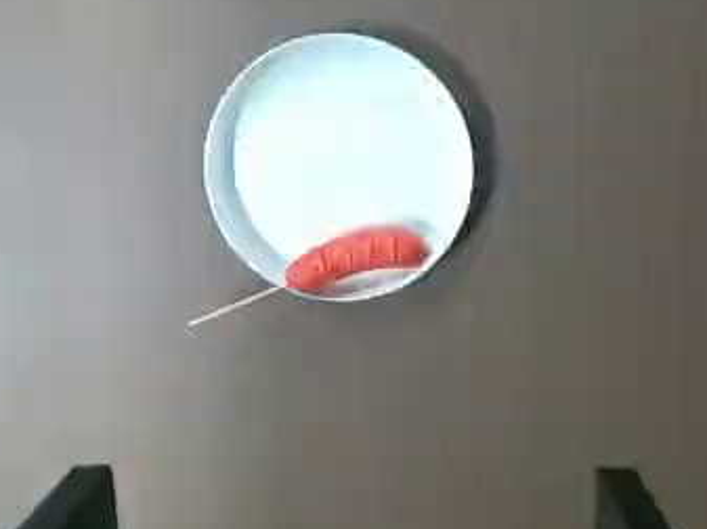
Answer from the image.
If I want the jaws centered on the plate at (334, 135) vertically in the wrist view, how far up or down do I go? (in mm)

Up: 45 millimetres

my fingertips and the thin stick: how far apart? (in mm)

444 millimetres

Should the jaws be shifted right to match up with the plate? Return a boolean.

False

what's the forward distance to the plate from the fingertips along the gripper's axis
(in mm)

420 millimetres

